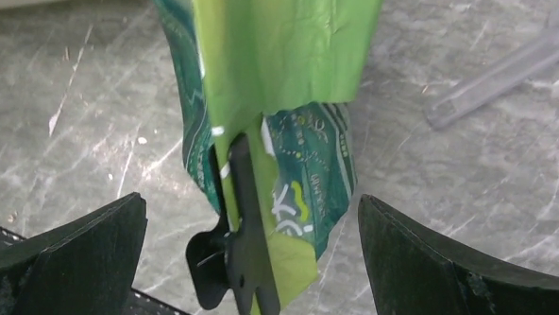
Looking at the picture, is the green litter bag at (x=268, y=11) down or up from the black clip? Just say which. Answer: Up
Will the fingertips go beyond the green litter bag at (x=268, y=11) if the gripper is pushed forward 6 in? Yes or no? Answer: Yes
